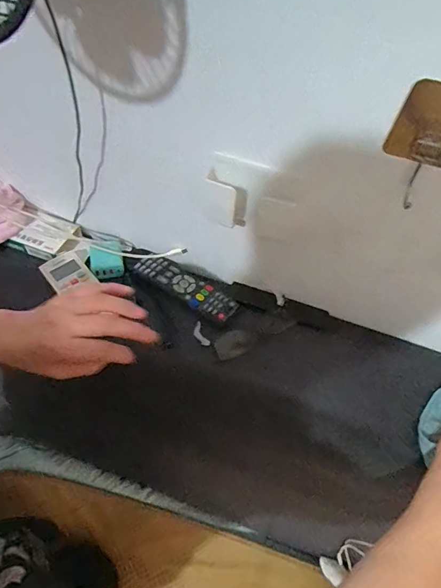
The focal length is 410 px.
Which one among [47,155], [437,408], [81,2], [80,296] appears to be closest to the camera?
[81,2]

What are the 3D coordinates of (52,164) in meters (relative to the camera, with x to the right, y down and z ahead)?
(-0.254, -0.196, 0.617)

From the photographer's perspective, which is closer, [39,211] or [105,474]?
[39,211]

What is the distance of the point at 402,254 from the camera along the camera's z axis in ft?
1.468

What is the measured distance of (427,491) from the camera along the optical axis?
396mm

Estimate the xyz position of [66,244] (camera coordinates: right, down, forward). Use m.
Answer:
(-0.227, -0.073, 0.598)

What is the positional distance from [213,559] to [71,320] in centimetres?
68.0

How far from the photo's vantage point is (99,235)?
0.606m

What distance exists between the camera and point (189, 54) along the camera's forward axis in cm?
32.8

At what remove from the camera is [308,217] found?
0.445 m

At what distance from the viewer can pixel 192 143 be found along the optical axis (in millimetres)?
442

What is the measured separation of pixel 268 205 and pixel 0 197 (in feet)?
1.312

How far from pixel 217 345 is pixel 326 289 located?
174 mm

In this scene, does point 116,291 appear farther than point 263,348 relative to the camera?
No

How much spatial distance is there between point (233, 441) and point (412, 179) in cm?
47.0

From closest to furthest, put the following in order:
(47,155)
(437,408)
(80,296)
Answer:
(80,296) < (437,408) < (47,155)

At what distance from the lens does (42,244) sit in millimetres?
590

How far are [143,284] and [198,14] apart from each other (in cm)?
34.5

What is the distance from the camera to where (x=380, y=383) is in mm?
547

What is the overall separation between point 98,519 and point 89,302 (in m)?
0.674

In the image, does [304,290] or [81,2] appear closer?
[81,2]

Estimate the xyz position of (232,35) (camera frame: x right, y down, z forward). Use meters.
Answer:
(0.011, -0.229, 0.359)

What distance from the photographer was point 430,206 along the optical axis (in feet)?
1.221
